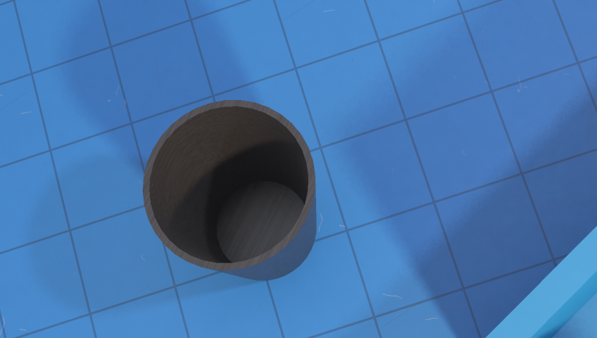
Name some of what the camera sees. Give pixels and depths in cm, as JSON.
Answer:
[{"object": "cup", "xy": [233, 190], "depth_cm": 60.4}]

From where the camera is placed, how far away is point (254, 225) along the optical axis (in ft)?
1.970

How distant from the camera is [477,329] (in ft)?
1.886

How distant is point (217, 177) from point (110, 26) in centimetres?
12.0

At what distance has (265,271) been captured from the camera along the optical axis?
0.546 meters

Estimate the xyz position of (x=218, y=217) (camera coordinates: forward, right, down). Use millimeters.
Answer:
(604, -40, 24)

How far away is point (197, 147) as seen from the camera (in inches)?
21.68

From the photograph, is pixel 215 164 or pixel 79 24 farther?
pixel 79 24

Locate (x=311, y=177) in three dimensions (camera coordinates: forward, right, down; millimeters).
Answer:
(512, 6, 3)

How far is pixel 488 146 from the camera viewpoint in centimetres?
59.8

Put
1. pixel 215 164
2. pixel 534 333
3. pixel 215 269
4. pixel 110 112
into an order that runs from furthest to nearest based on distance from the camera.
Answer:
1. pixel 110 112
2. pixel 215 164
3. pixel 215 269
4. pixel 534 333

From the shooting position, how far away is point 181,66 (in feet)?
2.078

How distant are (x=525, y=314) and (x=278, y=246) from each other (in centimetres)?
11.0

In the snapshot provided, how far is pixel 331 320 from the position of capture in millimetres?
586

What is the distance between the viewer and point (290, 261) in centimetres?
55.8

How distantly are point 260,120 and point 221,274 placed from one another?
10.2 centimetres

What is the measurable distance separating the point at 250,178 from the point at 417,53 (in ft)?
0.353

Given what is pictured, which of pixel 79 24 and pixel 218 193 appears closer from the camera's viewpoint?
pixel 218 193
